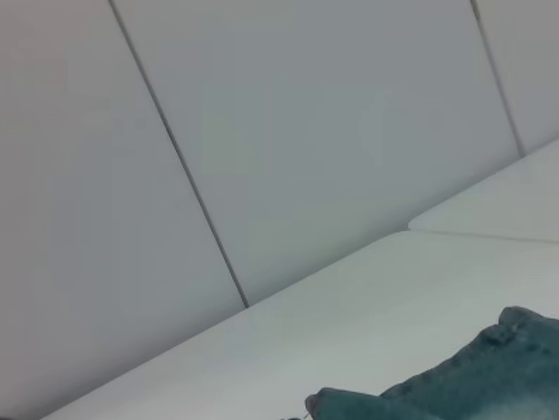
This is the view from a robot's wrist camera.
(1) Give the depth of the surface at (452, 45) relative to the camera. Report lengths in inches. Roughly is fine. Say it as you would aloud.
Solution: Thirty-nine inches.
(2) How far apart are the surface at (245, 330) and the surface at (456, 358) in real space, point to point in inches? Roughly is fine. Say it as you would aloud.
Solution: Twelve inches.
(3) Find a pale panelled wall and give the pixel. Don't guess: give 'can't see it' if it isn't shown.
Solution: (307, 88)
